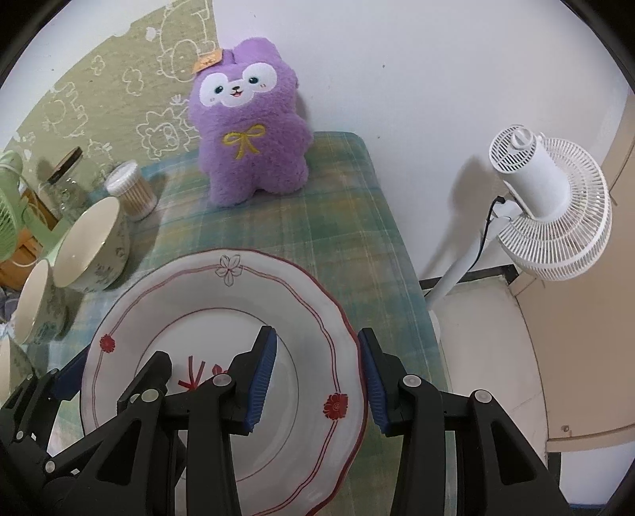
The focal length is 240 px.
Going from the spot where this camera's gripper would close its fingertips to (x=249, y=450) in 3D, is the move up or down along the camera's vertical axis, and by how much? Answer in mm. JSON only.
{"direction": "down", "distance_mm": 66}

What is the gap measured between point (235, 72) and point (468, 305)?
112.3 centimetres

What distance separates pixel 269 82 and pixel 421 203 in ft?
1.453

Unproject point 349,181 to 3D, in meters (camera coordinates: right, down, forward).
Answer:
(0.041, -0.109, 0.277)

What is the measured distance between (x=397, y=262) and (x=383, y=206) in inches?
2.89

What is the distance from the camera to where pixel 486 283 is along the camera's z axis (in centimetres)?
96.6

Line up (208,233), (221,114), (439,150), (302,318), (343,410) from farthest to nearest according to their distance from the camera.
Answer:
1. (439,150)
2. (208,233)
3. (221,114)
4. (302,318)
5. (343,410)

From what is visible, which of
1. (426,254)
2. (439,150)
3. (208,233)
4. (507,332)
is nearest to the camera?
(208,233)

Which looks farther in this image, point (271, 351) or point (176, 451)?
point (271, 351)

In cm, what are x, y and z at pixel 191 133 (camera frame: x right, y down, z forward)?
(-20.3, -22.7, 31.6)

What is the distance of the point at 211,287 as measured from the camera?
0.498ft

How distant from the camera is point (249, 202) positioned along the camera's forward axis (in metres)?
0.270

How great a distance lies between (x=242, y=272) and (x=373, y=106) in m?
0.345

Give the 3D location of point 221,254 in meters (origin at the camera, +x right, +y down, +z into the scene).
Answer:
(-0.062, -0.011, 0.152)

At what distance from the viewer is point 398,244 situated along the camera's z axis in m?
0.226

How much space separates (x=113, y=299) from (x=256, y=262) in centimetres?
21.9

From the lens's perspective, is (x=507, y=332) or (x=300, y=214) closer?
(x=300, y=214)

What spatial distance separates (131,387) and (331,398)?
99mm

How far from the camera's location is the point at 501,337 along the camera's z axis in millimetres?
830

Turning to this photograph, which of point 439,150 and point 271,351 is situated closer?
point 271,351

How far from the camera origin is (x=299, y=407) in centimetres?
11.7

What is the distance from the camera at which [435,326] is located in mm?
842

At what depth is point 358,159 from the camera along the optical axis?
30.0 cm

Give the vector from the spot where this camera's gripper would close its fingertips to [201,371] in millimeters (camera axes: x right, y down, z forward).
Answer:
(-74, 27, 6)

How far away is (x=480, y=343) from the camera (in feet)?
2.740

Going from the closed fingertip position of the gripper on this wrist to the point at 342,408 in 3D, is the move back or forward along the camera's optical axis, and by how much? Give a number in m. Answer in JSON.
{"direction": "back", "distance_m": 0.033}

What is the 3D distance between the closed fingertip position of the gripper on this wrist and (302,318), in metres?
0.014
